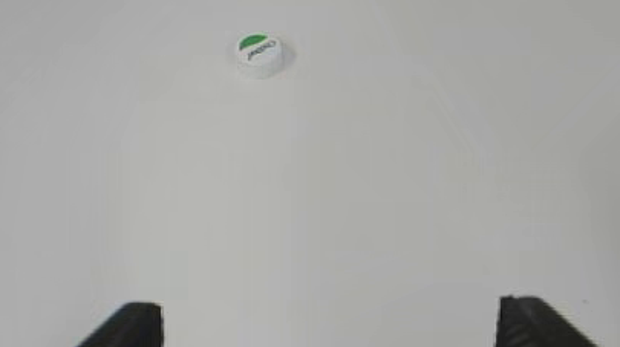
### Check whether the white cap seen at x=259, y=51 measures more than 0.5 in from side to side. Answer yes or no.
Yes.

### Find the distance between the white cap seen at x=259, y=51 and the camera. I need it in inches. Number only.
21.3

